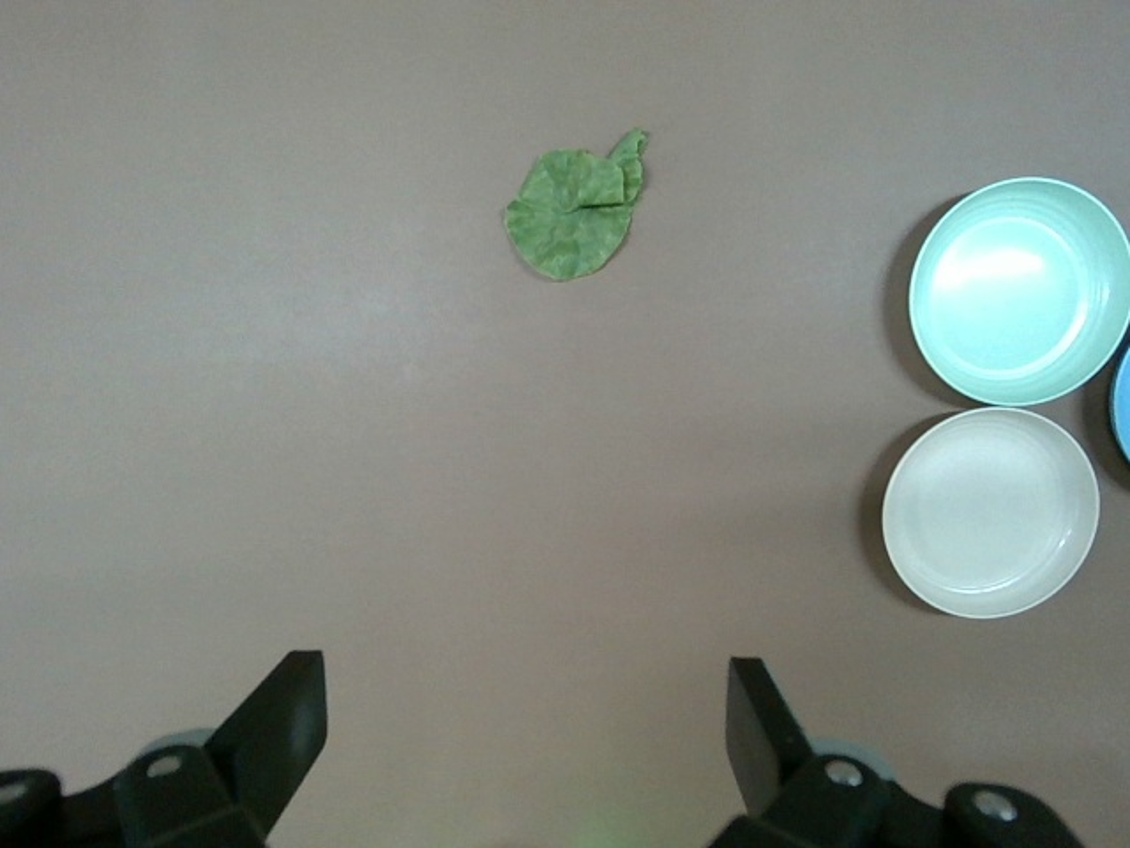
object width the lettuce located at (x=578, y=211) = 12.0 cm
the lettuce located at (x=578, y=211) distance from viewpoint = 61.4 cm
